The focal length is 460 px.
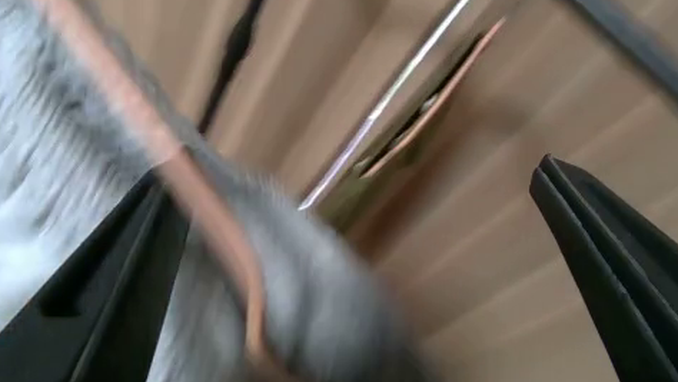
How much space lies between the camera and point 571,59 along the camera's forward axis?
569 mm

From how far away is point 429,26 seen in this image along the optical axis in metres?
0.639

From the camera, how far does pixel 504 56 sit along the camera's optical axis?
2.001 ft

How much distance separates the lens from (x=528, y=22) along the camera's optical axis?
22.53 inches

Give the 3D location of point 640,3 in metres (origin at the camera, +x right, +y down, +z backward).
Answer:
(0.328, -0.204, -0.502)

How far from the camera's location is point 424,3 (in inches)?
24.74

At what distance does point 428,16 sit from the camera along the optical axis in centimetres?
63.4

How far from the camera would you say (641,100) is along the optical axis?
0.555 metres

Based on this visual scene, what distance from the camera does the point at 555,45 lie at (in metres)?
0.571

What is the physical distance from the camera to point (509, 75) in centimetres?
61.9

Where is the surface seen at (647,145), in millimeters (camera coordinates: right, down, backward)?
(386, -58, -579)

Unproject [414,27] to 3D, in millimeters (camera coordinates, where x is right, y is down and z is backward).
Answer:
(106, -231, -654)
